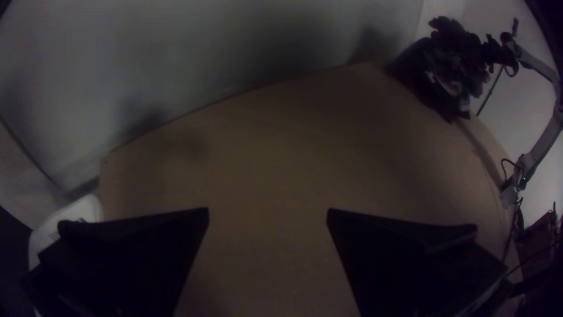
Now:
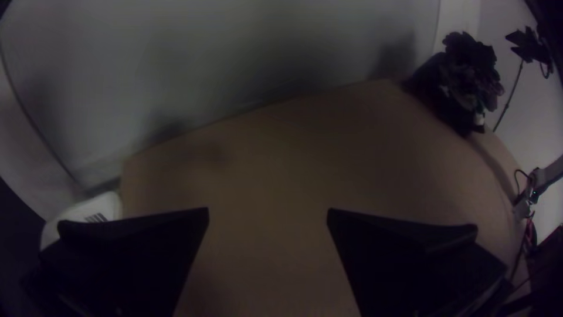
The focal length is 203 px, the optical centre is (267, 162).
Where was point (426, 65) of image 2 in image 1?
[410, 50]
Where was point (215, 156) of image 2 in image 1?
[196, 148]
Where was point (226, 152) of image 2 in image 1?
[206, 144]
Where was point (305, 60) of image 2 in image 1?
[285, 44]
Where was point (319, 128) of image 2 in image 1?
[303, 114]
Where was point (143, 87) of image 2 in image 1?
[117, 80]
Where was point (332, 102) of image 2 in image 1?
[315, 86]
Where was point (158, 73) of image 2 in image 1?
[132, 63]
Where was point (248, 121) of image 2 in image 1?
[228, 109]
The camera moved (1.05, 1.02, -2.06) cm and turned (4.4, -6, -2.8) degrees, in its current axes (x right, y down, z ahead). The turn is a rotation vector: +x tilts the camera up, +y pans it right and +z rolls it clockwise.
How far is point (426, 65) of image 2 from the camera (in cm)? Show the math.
Same point in image 1: (410, 50)
Lens distortion: too large to triangulate
Depth by eye ≈ 45.7 cm
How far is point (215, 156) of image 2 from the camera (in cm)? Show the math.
Same point in image 1: (196, 148)
Lens distortion: small
Corrected for the turn = (196, 148) rotated by (-4.4, 6, 2.8) degrees = (220, 161)
Disparity in x = 220 − 215 = 5 px, too small to triangulate
Depth by eye ≈ 44.1 cm
